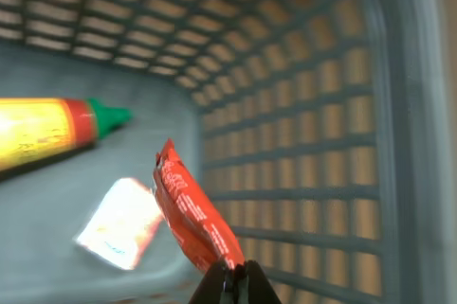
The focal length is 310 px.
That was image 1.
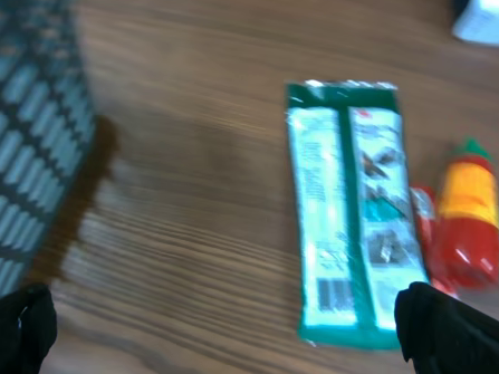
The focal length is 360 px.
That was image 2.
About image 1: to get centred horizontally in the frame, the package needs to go right.
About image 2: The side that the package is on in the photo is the right.
